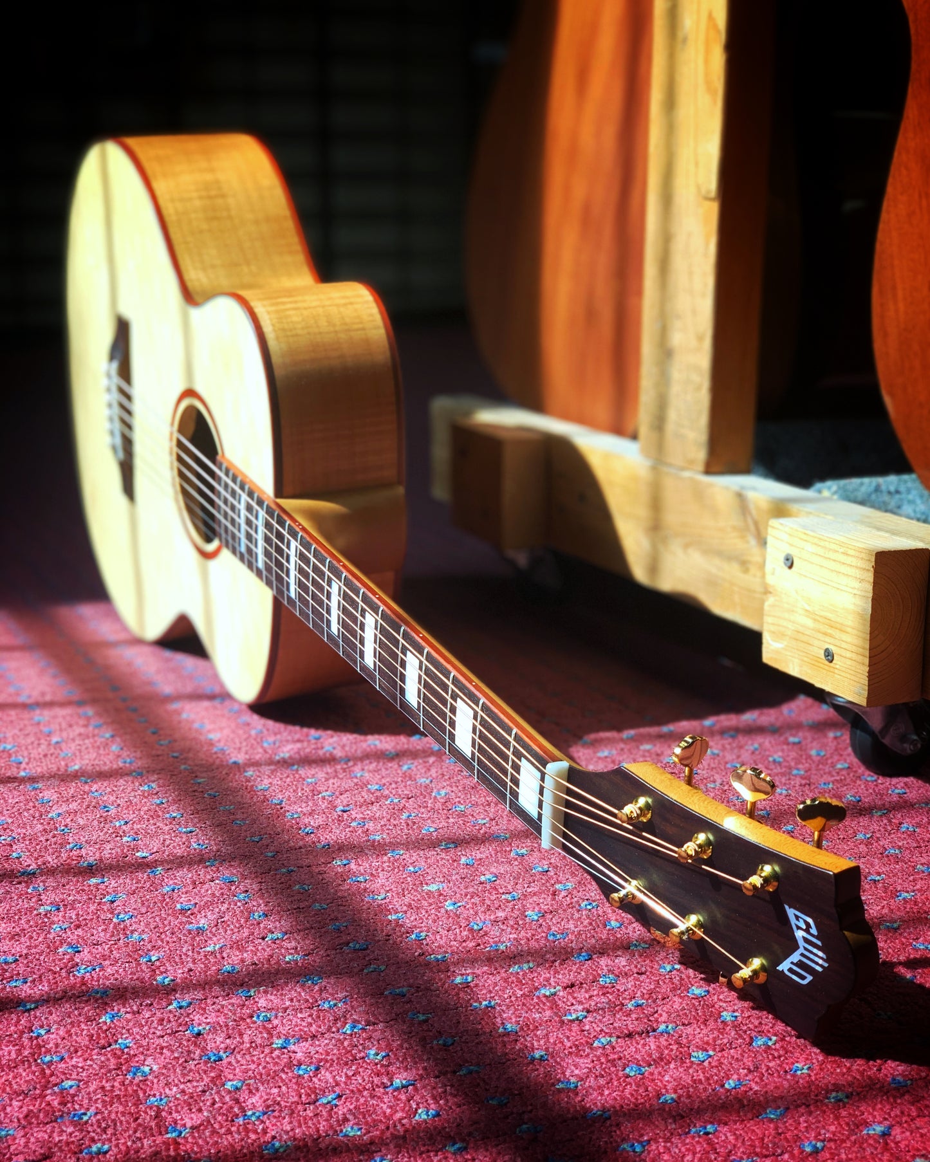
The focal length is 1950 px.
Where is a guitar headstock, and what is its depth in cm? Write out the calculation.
Location: (726, 886)
Opposite edges: (551, 767), (867, 981)
Span in pixels = √((867 − 551)² + (981 − 767)²) = 382 px
True span ≈ 18.8 cm
Depth = focal length × true span ÷ span in pixels = 1950 × 18.8 ÷ 382 = 96.0 cm
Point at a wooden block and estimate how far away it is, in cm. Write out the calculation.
Location: (500, 484)
Opposite edges: (481, 424), (519, 547)
Span in pixels = √((519 − 481)² + (547 − 424)²) = 129 px
True span ≈ 11.2 cm
Depth = focal length × true span ÷ span in pixels = 1950 × 11.2 ÷ 129 = 169.3 cm
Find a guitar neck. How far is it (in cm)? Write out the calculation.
Location: (383, 646)
Opposite edges: (220, 489), (540, 793)
Span in pixels = √((540 − 220)² + (793 − 489)²) = 441 px
True span ≈ 26.7 cm
Depth = focal length × true span ÷ span in pixels = 1950 × 26.7 ÷ 441 = 118.1 cm
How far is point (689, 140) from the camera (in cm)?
145.5
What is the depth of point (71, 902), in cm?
118.3
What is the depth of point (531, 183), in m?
1.761
